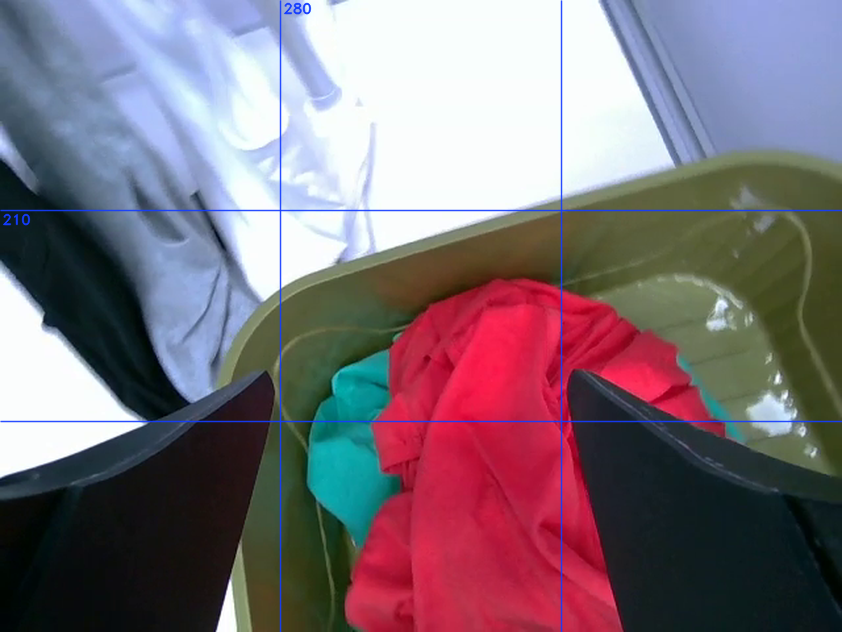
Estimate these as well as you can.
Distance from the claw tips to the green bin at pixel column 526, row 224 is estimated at 17 centimeters.
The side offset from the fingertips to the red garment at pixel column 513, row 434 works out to 5 centimeters right.
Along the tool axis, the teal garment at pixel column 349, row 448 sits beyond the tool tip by 7 centimeters.
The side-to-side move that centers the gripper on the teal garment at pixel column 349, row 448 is 5 centimeters left.
